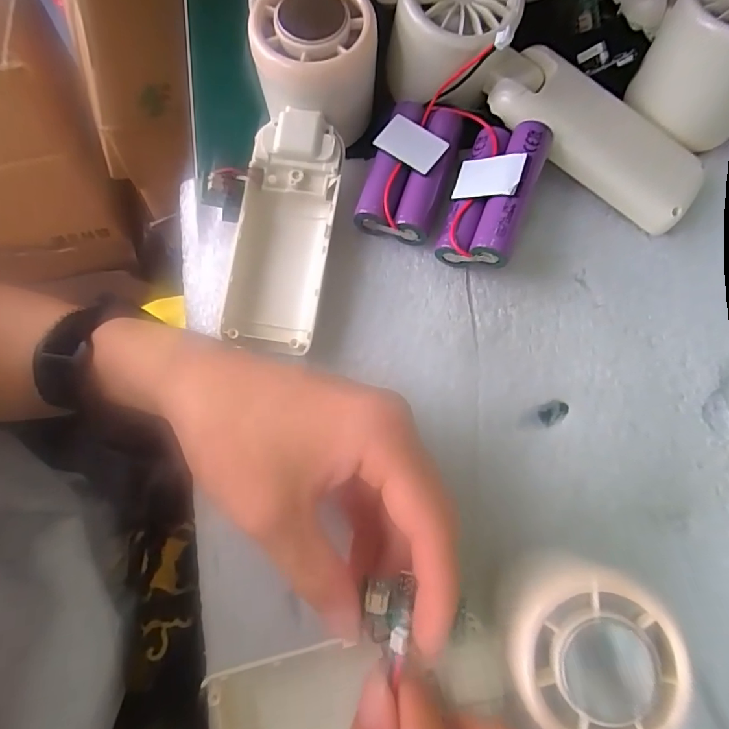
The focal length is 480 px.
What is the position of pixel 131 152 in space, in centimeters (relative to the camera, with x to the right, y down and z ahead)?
(-26.9, -24.5, 55.2)

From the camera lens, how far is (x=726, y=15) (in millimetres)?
198

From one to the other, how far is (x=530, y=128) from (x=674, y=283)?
101mm

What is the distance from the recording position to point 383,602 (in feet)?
0.56

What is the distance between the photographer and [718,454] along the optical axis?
0.703ft

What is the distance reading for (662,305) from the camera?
22.8 centimetres

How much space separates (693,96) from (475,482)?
0.20 metres

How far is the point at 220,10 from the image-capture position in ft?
1.04

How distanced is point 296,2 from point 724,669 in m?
0.34

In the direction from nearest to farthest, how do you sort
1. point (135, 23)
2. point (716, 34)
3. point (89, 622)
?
point (716, 34), point (89, 622), point (135, 23)

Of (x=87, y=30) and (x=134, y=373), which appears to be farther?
(x=87, y=30)

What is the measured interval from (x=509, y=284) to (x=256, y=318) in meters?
0.12

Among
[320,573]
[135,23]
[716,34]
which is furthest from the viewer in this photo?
[135,23]

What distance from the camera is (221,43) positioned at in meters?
0.34

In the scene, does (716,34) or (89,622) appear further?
(89,622)

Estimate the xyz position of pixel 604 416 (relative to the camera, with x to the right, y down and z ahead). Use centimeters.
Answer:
(11.0, 2.4, 21.9)

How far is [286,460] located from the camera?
15.5 centimetres

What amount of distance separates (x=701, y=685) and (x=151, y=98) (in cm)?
62.8

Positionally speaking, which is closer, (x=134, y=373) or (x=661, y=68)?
(x=134, y=373)

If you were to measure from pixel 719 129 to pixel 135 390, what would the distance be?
11.47 inches

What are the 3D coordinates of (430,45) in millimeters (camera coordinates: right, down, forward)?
(29, -140, 209)

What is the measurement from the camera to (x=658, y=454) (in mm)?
216

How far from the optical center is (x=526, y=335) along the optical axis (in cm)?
22.5
